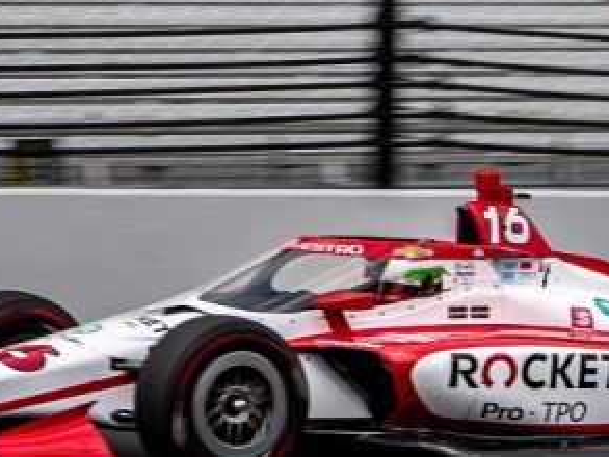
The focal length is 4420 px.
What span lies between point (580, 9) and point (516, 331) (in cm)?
601

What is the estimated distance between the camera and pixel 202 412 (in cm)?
1339

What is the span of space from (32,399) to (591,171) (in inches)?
226

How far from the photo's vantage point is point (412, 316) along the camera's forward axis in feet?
49.0

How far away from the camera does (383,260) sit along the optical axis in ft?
49.5

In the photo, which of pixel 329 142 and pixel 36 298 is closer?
pixel 36 298

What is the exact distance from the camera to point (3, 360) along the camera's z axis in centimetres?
1408

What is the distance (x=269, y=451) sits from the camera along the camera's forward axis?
1356cm

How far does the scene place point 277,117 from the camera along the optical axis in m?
18.7

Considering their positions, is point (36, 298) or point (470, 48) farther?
point (470, 48)

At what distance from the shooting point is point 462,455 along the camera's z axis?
45.1ft

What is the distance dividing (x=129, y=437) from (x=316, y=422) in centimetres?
183

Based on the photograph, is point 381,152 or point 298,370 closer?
point 298,370

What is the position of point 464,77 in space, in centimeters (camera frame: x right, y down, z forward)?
(70, -66, 1943)

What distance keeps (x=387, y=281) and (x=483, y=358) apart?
0.65m

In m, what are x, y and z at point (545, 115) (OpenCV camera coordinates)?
(1.07, -0.50, 19.64)

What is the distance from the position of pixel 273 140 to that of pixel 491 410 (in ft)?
15.4

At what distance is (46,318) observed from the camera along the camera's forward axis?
15.6 meters

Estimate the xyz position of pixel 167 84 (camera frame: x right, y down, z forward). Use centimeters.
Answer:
(-60, -63, 1938)

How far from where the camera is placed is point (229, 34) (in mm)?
18567

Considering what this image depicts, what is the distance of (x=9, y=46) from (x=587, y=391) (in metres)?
4.94
